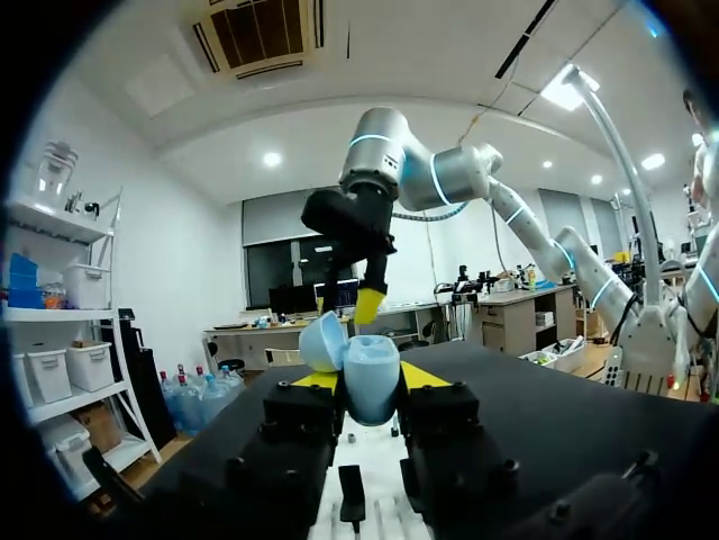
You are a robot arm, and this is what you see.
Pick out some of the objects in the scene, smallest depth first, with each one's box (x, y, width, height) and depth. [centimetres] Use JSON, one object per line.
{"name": "plastic water bottle", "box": [201, 375, 28, 50], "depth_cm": 117.6}
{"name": "white storage bin", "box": [519, 351, 38, 18], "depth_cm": 143.4}
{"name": "grey desk", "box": [470, 286, 106, 70], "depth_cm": 166.1}
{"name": "black computer monitor", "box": [269, 285, 48, 30], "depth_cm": 270.2}

